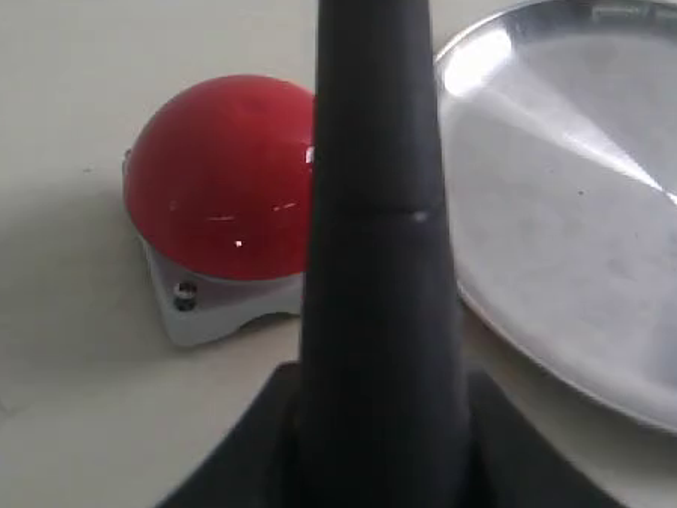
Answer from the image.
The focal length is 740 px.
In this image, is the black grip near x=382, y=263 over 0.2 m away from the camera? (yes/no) No.
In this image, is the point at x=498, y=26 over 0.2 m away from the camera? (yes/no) Yes.
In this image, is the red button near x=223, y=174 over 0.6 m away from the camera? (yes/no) No.
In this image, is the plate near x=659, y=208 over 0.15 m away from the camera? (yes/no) Yes.
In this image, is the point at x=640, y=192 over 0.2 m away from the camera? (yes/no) Yes.
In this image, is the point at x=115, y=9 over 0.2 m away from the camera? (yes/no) Yes.
